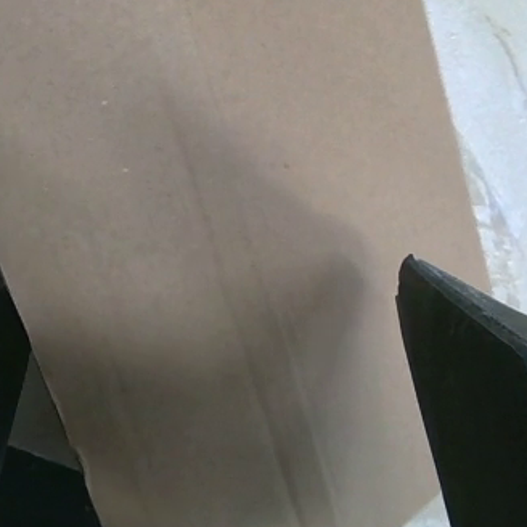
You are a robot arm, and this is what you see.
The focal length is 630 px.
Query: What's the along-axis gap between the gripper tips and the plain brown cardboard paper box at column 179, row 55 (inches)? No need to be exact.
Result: ~1 in
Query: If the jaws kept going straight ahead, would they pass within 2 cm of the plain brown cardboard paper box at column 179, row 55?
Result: No
